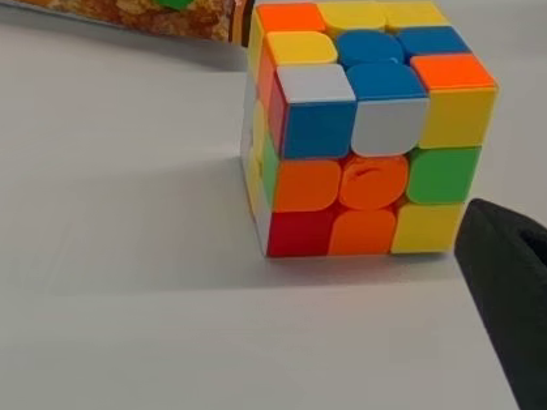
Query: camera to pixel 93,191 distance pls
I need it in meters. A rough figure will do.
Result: ~0.28 meters.
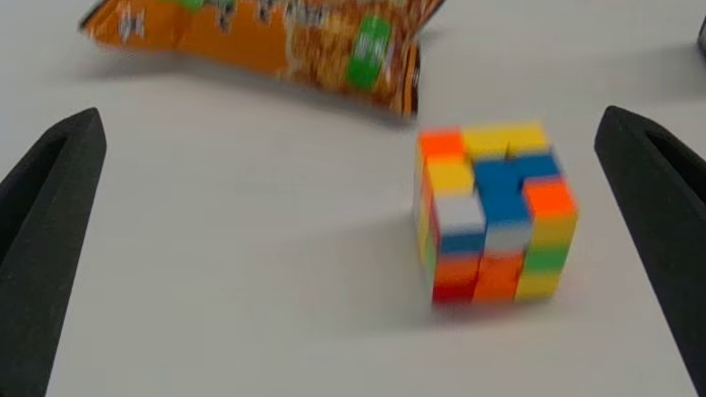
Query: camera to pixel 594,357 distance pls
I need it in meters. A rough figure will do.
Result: ~0.28 meters.
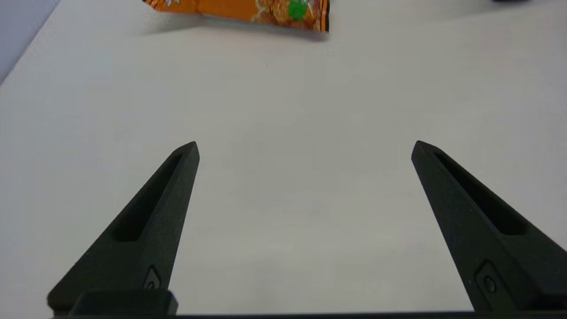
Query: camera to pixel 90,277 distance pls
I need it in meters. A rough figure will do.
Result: ~0.06 meters.
